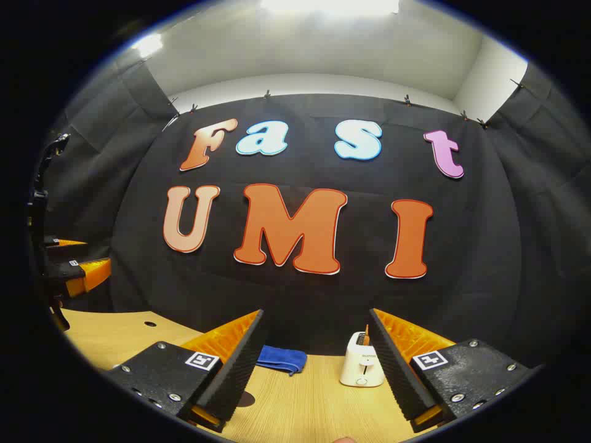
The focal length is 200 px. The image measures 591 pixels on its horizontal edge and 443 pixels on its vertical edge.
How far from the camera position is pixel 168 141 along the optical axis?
955 millimetres

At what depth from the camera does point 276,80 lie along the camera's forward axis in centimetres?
115.5

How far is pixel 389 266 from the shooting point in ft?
1.80

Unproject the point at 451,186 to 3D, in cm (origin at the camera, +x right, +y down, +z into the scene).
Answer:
(61.1, -16.4, 59.4)

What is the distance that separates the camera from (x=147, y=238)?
2.361 ft

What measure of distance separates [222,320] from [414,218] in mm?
777

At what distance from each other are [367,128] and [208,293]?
0.99 meters

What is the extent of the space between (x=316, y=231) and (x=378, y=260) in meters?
0.23

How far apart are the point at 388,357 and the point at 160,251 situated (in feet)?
2.86

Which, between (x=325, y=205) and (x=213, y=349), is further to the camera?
(x=325, y=205)

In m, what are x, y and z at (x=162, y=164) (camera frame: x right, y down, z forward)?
(-0.747, -0.357, 0.873)

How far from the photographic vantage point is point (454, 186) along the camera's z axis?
59.1cm

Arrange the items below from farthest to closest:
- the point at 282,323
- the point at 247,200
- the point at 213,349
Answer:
1. the point at 247,200
2. the point at 282,323
3. the point at 213,349

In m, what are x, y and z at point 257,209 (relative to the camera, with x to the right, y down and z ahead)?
(-0.131, -0.047, 0.674)

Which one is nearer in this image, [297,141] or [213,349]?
[213,349]

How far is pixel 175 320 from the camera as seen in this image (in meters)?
0.60

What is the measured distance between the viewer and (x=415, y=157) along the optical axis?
662 mm

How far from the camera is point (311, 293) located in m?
0.57

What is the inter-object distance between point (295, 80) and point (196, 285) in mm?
1572

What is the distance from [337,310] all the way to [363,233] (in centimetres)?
28.9

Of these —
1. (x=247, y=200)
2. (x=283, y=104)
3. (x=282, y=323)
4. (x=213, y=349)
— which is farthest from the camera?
(x=283, y=104)

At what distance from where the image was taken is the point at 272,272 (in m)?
0.61

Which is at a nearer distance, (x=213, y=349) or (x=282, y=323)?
(x=213, y=349)
